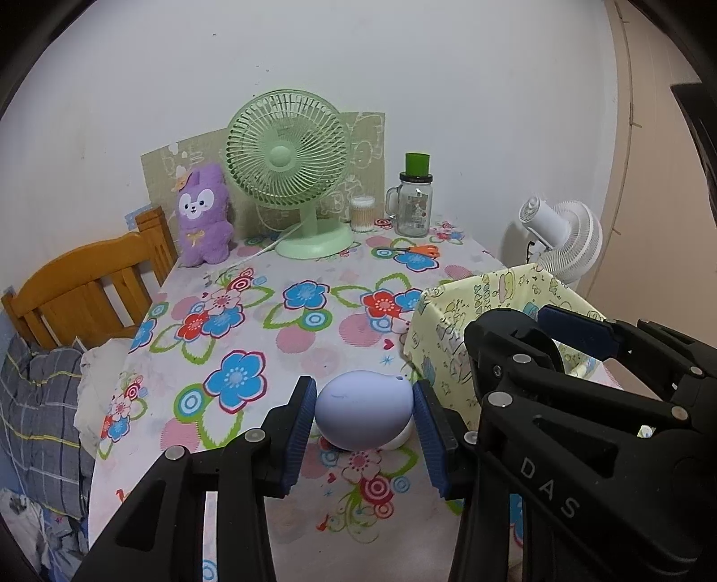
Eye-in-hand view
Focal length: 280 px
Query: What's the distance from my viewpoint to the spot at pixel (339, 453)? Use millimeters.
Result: 236 mm
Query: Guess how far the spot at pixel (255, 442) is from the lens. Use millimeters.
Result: 69 mm
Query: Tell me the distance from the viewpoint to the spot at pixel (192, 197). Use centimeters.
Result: 47 cm
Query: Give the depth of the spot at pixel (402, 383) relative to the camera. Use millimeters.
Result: 113 mm
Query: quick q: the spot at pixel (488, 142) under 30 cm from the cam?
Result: no
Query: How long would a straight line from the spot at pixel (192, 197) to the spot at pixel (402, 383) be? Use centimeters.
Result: 59 cm
